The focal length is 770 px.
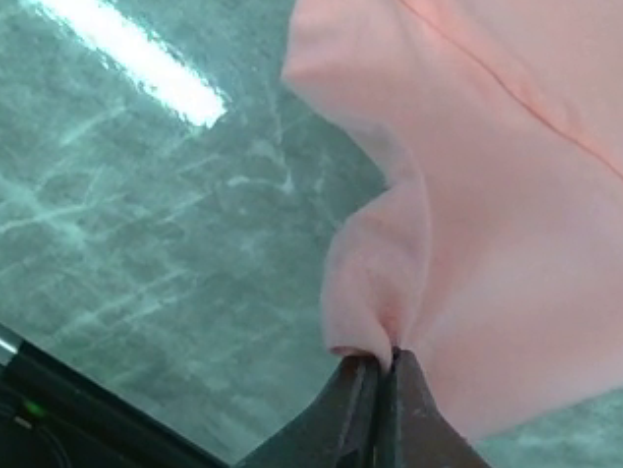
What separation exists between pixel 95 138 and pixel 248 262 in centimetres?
7.3

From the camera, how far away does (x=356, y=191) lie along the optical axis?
0.301 m

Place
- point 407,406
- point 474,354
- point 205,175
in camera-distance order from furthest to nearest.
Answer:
point 205,175 → point 474,354 → point 407,406

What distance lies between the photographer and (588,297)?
11.35 inches

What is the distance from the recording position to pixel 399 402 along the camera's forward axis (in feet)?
0.358

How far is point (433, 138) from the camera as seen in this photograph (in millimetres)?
280

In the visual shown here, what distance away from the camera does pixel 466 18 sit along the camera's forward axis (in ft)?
0.892

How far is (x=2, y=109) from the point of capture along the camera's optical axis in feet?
0.963

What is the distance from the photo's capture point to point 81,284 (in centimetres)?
31.7

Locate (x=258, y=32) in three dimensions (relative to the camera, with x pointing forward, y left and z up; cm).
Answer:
(28.2, 1.8, 7.1)

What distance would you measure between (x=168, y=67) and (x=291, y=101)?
4.5 centimetres

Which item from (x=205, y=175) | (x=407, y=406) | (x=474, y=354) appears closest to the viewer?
(x=407, y=406)

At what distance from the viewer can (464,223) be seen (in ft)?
0.905

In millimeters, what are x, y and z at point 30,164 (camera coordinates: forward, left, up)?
(300, 102, 25)

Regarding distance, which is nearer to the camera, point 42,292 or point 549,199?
point 549,199

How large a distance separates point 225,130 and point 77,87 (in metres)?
0.053

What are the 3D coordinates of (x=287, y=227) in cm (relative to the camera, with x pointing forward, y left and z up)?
(30.7, 0.8, 0.2)

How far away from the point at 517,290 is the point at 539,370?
0.035 metres

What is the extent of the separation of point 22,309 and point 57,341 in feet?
0.060

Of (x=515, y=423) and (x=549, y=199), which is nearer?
(x=549, y=199)

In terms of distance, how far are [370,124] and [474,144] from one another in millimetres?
39

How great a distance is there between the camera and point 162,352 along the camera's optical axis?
12.87 inches

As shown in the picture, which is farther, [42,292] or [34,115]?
[42,292]
